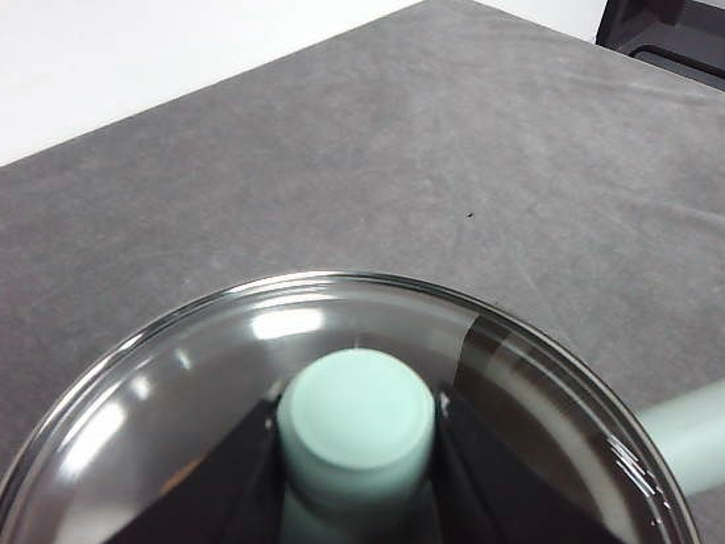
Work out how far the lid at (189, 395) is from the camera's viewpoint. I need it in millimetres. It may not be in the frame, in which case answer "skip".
165 mm.

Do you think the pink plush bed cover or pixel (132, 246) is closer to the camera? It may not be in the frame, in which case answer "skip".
skip

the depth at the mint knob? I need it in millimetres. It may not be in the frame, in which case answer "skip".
99 mm.

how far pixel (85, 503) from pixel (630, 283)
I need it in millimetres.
368 mm.

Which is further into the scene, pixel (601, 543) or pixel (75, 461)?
Pixel (75, 461).

